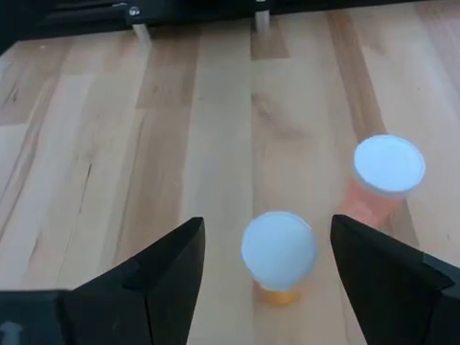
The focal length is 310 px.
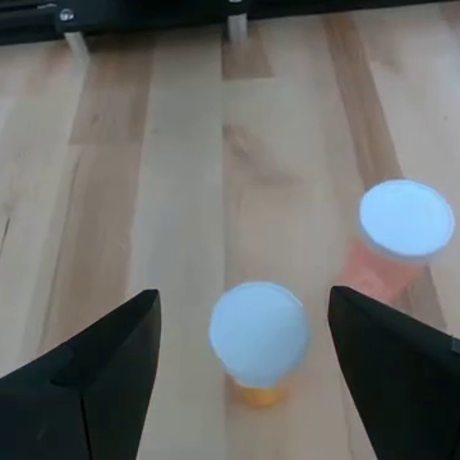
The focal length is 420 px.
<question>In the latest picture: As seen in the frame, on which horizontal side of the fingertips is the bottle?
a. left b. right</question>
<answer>b.</answer>
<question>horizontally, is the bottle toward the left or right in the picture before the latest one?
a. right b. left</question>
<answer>a.</answer>
